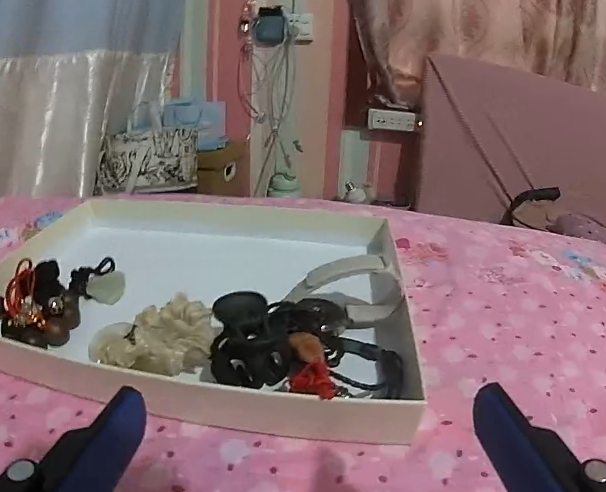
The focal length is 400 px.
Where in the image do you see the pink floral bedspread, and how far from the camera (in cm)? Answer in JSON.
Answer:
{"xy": [534, 336], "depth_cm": 25.7}

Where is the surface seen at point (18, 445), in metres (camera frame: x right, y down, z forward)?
(-0.154, 0.104, 0.154)

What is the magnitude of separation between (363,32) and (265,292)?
3.361 ft

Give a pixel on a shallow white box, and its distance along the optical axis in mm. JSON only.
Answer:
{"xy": [408, 353], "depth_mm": 217}

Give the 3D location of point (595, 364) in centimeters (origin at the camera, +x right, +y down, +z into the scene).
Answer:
(21.1, 8.2, 22.3)

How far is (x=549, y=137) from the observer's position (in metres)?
1.057

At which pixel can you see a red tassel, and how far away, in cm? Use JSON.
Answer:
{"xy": [310, 379], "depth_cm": 19.1}

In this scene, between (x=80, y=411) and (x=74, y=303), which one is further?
(x=74, y=303)

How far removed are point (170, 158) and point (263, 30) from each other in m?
0.537

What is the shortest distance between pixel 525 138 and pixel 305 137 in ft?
2.268

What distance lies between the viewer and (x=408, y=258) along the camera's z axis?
373 millimetres

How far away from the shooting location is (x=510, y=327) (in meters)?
0.269

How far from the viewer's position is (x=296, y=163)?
1.262 metres

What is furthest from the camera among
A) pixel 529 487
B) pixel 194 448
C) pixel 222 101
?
pixel 222 101

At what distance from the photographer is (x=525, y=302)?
296 millimetres

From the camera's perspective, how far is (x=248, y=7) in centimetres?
107.4

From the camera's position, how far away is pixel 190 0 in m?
1.076

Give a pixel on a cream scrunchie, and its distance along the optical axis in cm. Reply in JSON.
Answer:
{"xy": [172, 336], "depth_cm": 20.2}

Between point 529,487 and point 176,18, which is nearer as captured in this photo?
point 529,487

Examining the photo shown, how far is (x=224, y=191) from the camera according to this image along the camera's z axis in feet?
3.675

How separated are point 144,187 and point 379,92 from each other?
29.46 inches
